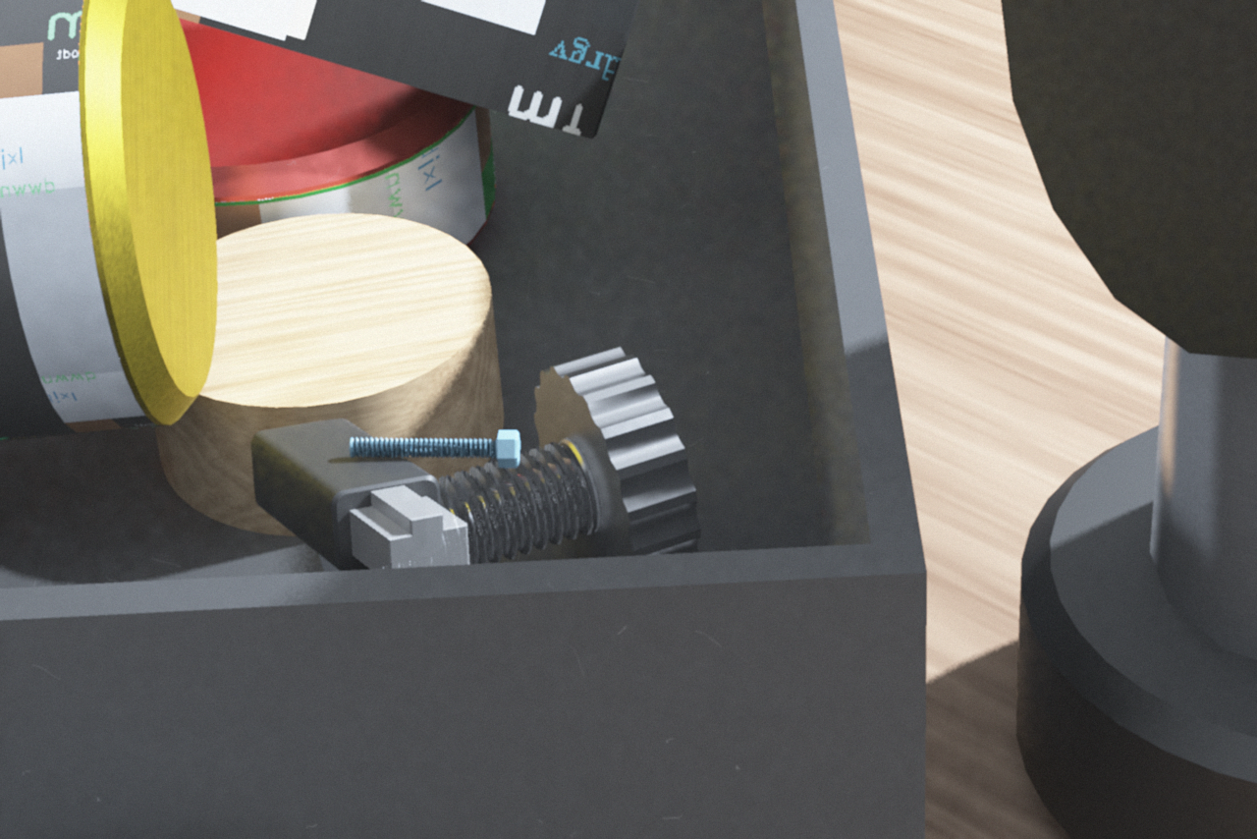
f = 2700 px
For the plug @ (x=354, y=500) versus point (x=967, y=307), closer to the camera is the plug @ (x=354, y=500).
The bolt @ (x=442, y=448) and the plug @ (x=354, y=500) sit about 1.8 cm from each other.
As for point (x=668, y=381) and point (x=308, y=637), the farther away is point (x=668, y=381).
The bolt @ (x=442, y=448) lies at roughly 38.8 cm from the camera.
